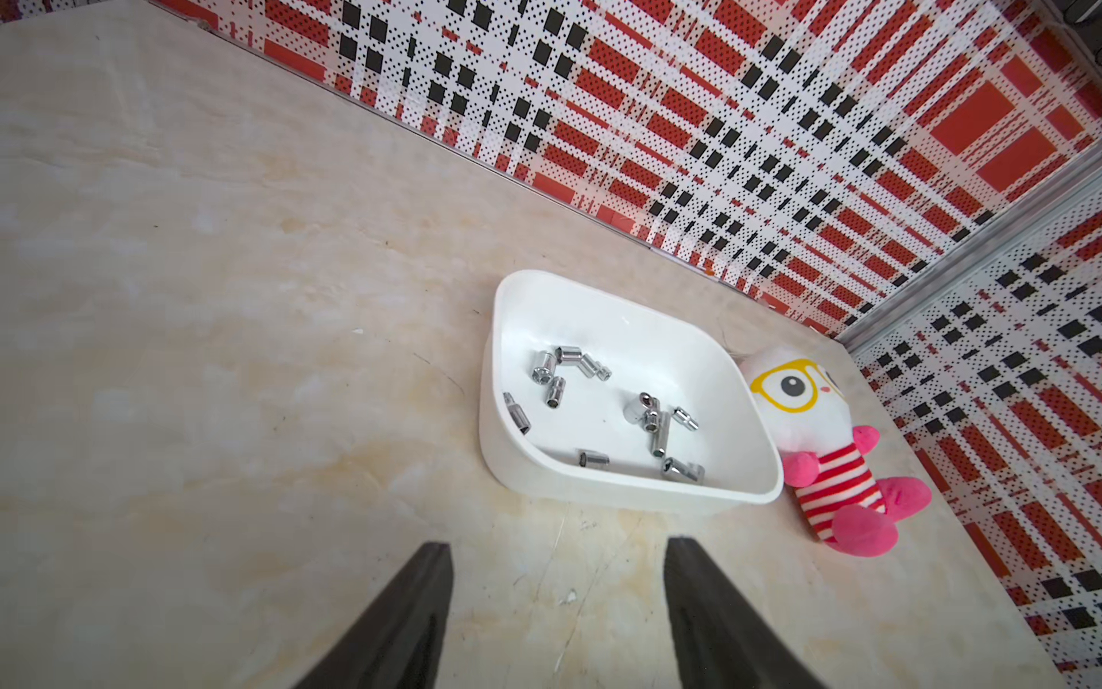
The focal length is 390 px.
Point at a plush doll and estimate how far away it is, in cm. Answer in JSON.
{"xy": [855, 506], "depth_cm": 34.0}
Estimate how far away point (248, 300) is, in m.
0.260
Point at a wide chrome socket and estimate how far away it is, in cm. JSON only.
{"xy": [686, 472], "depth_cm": 32.8}
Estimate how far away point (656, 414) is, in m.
0.355
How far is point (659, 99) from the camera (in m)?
0.533
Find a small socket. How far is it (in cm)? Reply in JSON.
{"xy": [557, 388], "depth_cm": 32.3}
